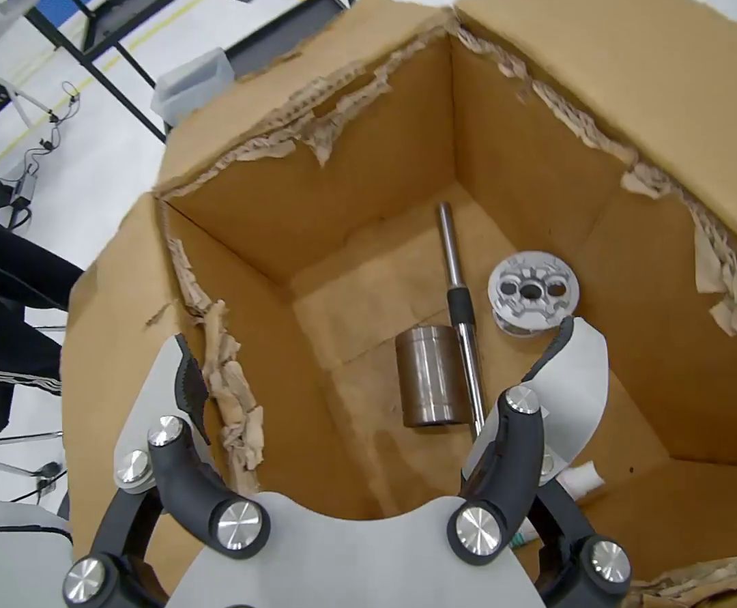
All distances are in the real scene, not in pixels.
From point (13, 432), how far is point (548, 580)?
202.4cm

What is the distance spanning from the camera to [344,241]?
0.342 meters

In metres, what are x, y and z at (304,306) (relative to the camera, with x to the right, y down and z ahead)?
(-0.074, 0.005, 0.352)

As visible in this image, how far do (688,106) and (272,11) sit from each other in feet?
7.981

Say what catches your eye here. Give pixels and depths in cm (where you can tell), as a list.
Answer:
- opened cardboard box (531,179): 21.6 cm
- perforated disc (531,291): 23.7 cm
- short metal cylinder (428,385)
- thin rod (456,261): 30.2 cm

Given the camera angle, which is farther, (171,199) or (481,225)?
(481,225)

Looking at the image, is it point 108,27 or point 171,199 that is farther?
point 108,27

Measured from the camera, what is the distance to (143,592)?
2.61 inches

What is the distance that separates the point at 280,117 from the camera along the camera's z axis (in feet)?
0.714

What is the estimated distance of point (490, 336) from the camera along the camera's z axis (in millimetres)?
276

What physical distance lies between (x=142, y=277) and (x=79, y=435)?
101mm

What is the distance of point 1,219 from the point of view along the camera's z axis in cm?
193.4

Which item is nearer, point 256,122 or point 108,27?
point 256,122

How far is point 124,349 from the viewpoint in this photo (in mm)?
194

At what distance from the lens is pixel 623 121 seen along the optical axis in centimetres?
14.0

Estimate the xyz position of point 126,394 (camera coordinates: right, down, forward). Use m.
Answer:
(-0.138, 0.052, 0.182)

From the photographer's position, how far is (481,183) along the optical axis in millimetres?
288

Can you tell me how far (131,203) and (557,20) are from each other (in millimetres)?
1950
